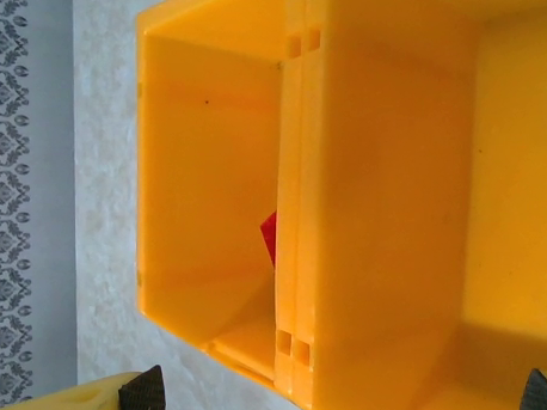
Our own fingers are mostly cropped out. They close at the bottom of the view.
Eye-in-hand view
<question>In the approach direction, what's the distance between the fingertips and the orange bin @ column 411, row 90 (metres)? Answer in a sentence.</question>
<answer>The orange bin @ column 411, row 90 lies ahead of the gripper tips, along the gripper axis, by 0.087 m.</answer>
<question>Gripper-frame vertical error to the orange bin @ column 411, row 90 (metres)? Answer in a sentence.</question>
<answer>The end-effector-frame vertical offset from the gripper line to the orange bin @ column 411, row 90 comes out to 0.043 m up.</answer>
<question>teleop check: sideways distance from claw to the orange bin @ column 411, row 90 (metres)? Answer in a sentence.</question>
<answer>The horizontal offset in the image from the tool tip to the orange bin @ column 411, row 90 is 0.024 m right.</answer>
